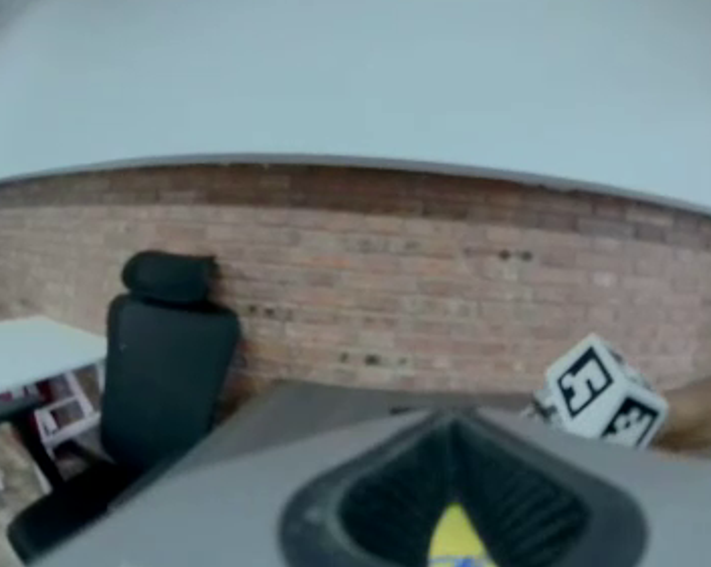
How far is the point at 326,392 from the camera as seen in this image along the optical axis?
895 millimetres

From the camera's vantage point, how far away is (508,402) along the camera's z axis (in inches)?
30.41

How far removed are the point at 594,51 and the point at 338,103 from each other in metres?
0.78

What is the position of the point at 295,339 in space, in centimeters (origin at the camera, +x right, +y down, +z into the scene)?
(-18.6, 17.5, 97.4)

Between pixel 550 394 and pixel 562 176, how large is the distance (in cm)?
65.9

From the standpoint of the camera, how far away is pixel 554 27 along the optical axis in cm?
57.7

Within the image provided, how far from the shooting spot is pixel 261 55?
79.3 cm

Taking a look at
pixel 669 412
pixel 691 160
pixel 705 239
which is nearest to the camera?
pixel 669 412

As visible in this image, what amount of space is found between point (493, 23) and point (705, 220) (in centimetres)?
104.3

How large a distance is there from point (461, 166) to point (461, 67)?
0.936 ft

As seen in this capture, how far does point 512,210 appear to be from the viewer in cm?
79.4

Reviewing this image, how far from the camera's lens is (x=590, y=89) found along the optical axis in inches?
22.63

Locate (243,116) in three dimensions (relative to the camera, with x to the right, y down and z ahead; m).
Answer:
(-0.342, -0.464, 0.817)

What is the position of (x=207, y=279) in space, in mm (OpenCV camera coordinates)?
(-436, -7, 906)

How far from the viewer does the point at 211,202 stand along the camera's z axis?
1014 mm

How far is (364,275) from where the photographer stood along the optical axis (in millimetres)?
909

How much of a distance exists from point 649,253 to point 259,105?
1311 millimetres

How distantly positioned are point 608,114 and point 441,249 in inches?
25.24

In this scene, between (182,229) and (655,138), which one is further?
(182,229)

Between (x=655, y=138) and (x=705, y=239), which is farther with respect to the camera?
(x=705, y=239)

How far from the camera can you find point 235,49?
0.81 meters

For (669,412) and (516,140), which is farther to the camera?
(516,140)

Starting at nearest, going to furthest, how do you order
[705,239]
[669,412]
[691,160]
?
[669,412]
[691,160]
[705,239]
